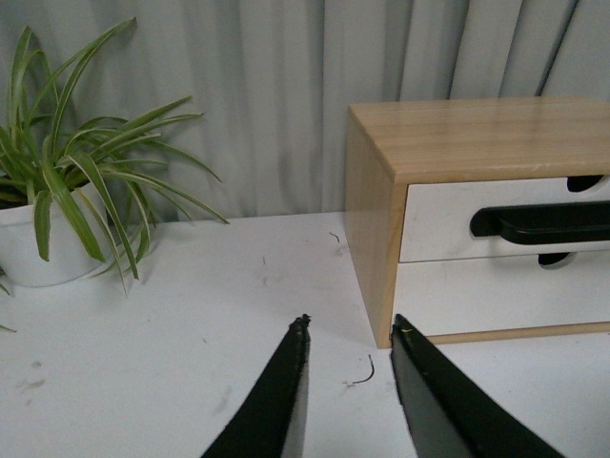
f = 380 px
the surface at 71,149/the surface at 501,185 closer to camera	The surface at 501,185
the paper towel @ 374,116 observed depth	No paper towel in view
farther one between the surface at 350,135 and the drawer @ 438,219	The surface at 350,135
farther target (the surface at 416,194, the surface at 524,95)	The surface at 524,95
